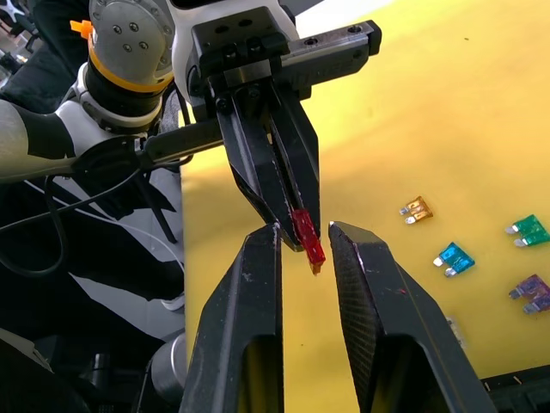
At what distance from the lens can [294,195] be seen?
0.385ft

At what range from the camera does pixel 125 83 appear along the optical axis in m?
0.238

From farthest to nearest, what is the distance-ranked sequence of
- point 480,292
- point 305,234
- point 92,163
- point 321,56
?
point 92,163
point 480,292
point 321,56
point 305,234

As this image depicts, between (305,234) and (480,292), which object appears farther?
(480,292)

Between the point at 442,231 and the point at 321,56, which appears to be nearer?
the point at 321,56

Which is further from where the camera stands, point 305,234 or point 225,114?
point 225,114

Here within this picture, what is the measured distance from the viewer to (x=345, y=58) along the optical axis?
14.3 cm

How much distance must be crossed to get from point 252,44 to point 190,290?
9.44 inches

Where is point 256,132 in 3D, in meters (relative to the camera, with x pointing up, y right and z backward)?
(0.027, -0.008, -0.132)

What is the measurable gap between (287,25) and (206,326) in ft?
0.457

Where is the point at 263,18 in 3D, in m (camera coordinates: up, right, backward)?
(0.074, -0.006, -0.138)

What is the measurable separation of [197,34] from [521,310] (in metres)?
0.218

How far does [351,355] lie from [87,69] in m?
0.271

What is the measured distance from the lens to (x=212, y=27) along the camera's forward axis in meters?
0.137

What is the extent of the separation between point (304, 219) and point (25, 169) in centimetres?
25.3

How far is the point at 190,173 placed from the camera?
0.398m

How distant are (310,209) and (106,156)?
0.239 metres

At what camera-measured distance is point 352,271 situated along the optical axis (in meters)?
0.075

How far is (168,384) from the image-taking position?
1.163 ft

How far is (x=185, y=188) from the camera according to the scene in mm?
385

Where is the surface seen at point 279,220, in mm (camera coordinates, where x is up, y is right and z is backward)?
(-5, 1, -107)

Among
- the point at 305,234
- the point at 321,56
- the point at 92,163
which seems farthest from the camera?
the point at 92,163

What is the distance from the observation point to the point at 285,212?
0.109 metres
